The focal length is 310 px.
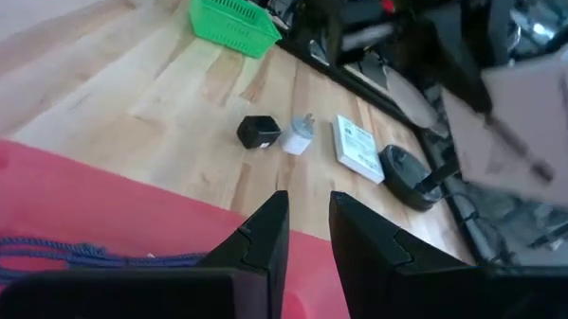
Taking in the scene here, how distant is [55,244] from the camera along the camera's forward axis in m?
0.185

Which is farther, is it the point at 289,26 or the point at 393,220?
the point at 289,26

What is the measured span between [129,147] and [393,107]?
0.624m

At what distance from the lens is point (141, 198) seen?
0.192 metres

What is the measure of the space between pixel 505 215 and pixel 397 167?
296.6cm

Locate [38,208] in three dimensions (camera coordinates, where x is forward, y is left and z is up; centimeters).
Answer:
(18.6, 14.8, -3.0)

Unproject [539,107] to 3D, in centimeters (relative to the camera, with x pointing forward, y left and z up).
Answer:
(18.0, -15.1, 3.1)

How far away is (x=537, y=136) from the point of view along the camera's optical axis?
0.617ft

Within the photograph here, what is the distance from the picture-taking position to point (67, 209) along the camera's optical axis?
0.191 m

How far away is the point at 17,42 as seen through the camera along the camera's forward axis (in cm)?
29.2

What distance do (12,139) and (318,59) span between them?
0.577 meters

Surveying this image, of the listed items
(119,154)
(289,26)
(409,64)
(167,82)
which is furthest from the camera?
(289,26)

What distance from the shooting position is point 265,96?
1.586 feet

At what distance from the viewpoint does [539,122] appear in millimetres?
184

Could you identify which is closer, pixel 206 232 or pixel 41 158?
pixel 41 158

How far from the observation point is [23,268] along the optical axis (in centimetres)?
17.6

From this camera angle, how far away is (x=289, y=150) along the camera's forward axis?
1.358ft

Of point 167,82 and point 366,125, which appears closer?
point 167,82

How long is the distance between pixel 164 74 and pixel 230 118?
0.098 meters

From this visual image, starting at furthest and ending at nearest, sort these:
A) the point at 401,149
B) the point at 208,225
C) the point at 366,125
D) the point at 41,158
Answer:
1. the point at 366,125
2. the point at 401,149
3. the point at 208,225
4. the point at 41,158

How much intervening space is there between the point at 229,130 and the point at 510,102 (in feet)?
0.922

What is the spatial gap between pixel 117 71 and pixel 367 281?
35.9 cm

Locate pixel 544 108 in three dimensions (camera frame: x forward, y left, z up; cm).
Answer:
(17.8, -15.3, 3.0)
